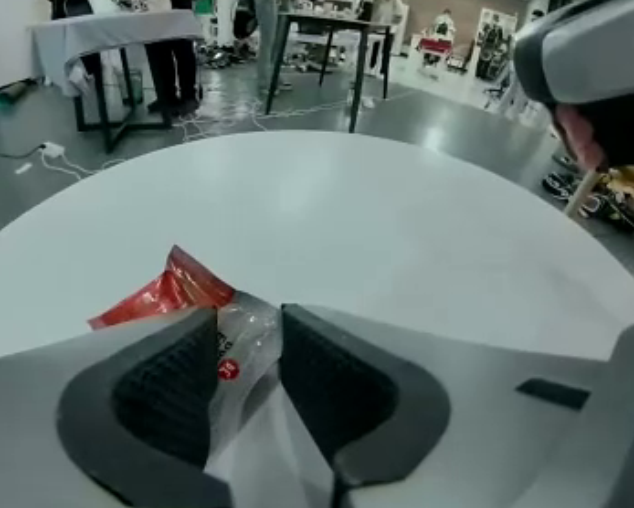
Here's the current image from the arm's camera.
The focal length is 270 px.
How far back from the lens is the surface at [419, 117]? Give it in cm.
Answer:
Estimated at 248.3 centimetres.
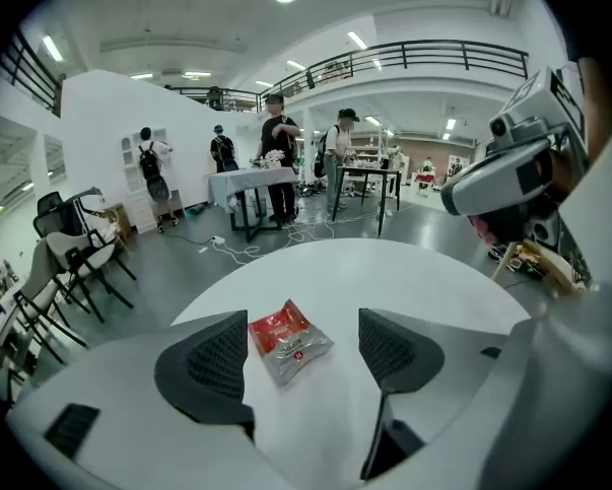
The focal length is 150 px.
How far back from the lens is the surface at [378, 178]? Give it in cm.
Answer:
Estimated at 404.3 centimetres.
